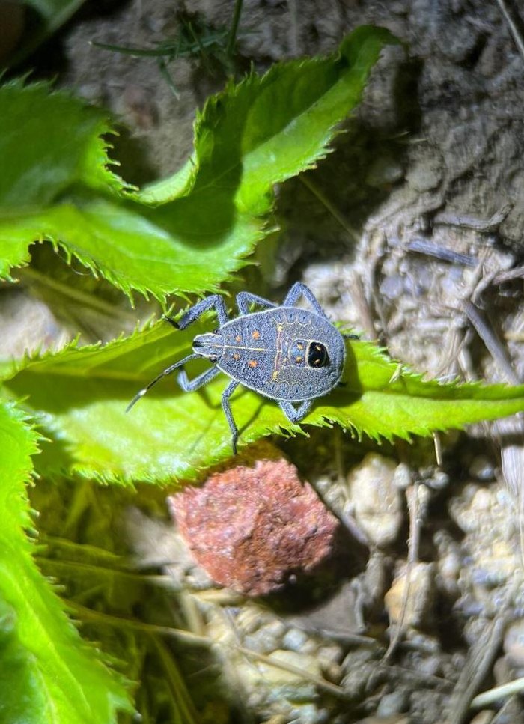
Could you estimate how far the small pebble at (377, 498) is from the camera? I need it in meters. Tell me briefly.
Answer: From the lens, the small pebble at (377, 498) is about 0.109m away.
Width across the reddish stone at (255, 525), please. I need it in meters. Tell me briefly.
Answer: The width across the reddish stone at (255, 525) works out to 0.016m.
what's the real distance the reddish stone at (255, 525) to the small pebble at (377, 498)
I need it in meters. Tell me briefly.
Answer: Going straight from the reddish stone at (255, 525) to the small pebble at (377, 498) covers 0.014m.
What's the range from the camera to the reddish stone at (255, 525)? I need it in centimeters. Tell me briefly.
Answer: From the viewpoint of this photo, the reddish stone at (255, 525) is 10.5cm away.
